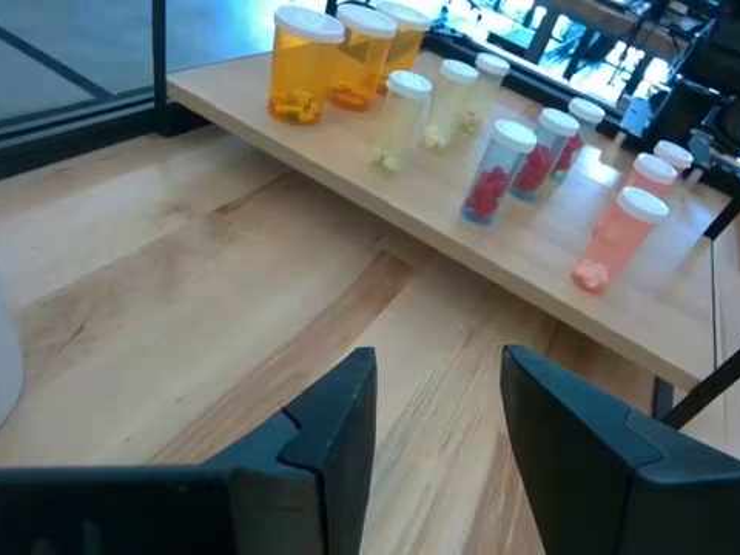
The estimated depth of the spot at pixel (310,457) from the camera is 6.1 cm.
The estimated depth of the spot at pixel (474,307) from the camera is 31.5 cm.
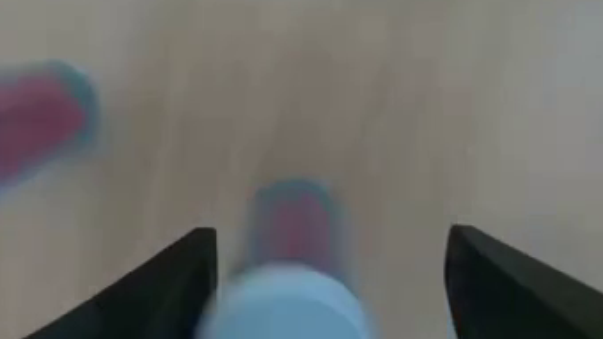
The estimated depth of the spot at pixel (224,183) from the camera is 14.3 cm.
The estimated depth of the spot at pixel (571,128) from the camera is 13.8 cm.
